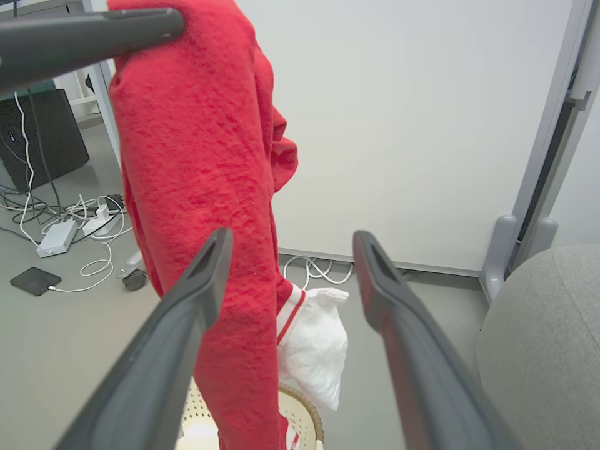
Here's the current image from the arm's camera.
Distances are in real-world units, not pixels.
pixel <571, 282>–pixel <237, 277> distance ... 410 mm.
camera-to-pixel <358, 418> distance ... 554 mm.
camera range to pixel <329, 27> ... 572 mm.
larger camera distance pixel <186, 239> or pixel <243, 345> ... Pixel <243, 345>.
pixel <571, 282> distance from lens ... 356 mm.
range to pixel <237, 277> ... 153 mm.
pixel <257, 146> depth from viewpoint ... 145 mm.
